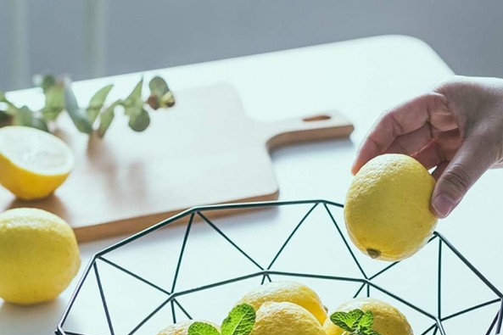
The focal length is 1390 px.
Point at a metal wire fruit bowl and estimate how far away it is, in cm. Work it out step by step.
Pixel: (239, 265)
Opposite edges: (63, 315), (500, 322)
Span in the image = sqrt((500 - 63)^2 + (322 - 315)^2) = 437 px
Real span ≈ 30.0 cm
Depth = focal length * real span / span in the image = 1390 * 30.0 / 437 = 95.4 cm
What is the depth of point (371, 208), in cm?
81.5
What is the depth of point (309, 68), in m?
1.306
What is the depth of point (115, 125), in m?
1.175
